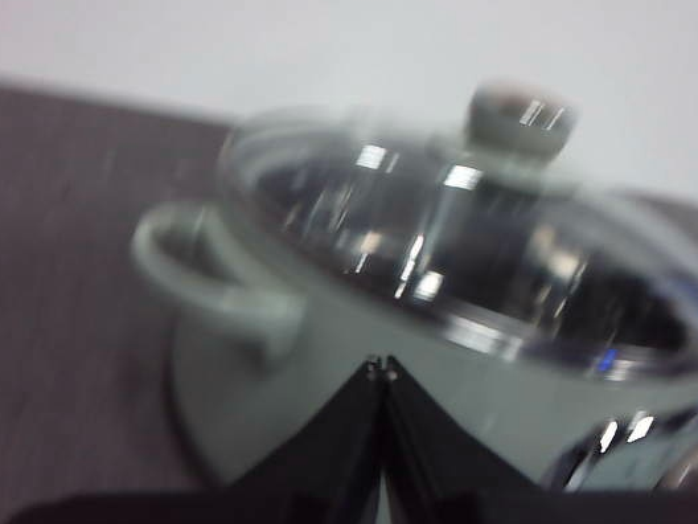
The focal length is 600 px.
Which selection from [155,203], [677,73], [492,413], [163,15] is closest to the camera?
[492,413]

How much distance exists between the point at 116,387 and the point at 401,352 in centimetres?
18.0

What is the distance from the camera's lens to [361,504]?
103 millimetres

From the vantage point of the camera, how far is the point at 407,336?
18.9 cm

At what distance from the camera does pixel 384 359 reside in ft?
0.426

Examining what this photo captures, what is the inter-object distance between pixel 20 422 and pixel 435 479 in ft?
0.835

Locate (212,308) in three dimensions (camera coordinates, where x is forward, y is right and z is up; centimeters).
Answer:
(20.4, -4.6, -1.6)

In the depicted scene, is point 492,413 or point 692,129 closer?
point 492,413

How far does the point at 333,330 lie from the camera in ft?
0.663

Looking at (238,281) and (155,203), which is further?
(155,203)

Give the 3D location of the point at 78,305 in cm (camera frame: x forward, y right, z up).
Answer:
(35.5, -15.5, -2.5)

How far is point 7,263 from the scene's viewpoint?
372 mm

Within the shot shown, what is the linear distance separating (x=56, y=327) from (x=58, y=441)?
0.265 feet

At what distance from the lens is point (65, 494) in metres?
0.253

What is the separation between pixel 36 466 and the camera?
10.25 inches

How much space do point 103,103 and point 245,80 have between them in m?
0.161

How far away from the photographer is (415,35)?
2.400 feet

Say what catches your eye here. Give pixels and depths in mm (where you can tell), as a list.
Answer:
- lid (476, 241)
- steamer (451, 359): 186 mm
